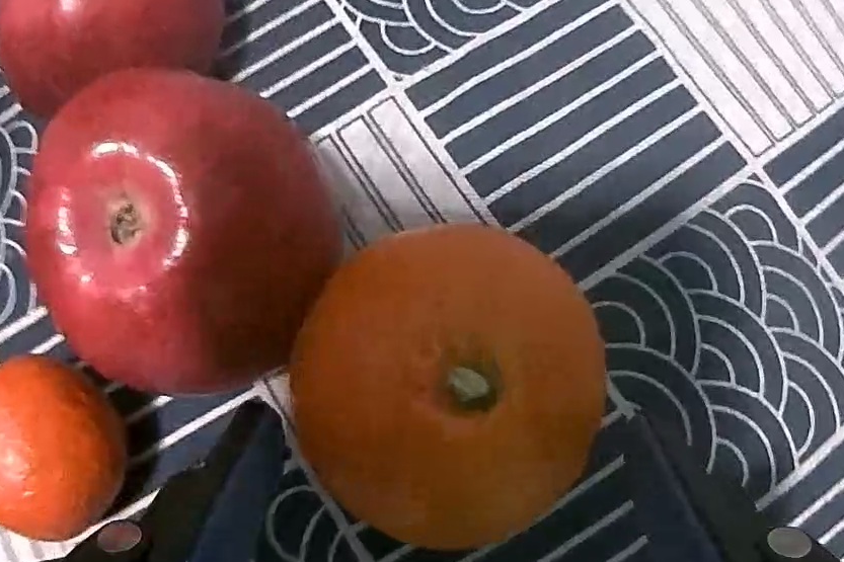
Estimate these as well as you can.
Could a parallel gripper set to 3 centimeters close around the small orange at (450, 354)?
No
please estimate depth for the small orange at (450, 354)
Use centimeters.
9.9 centimeters
